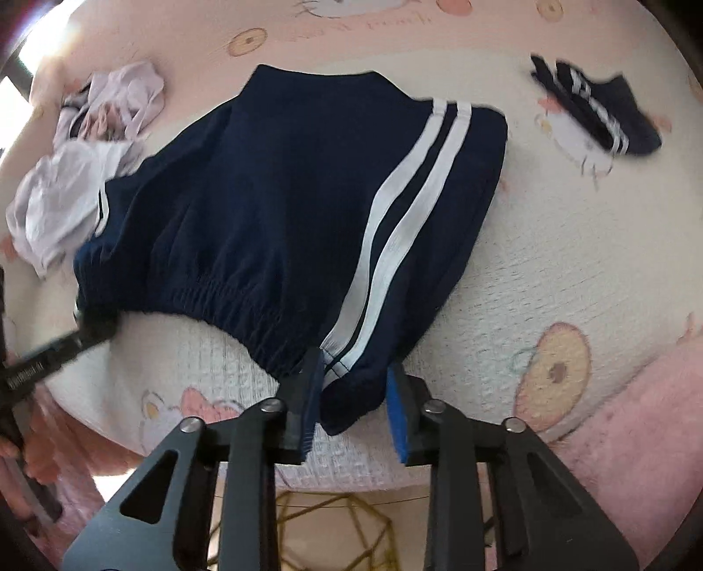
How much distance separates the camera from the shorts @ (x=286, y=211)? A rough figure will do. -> 140 millimeters
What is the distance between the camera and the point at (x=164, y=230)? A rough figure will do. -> 160 millimeters
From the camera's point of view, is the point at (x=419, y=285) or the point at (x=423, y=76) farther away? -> the point at (x=423, y=76)
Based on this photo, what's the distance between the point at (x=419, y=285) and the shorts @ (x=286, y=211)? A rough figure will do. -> 80 millimeters
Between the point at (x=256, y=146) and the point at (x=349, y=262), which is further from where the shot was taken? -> the point at (x=256, y=146)
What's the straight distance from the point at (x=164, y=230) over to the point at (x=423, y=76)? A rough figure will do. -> 288 millimeters
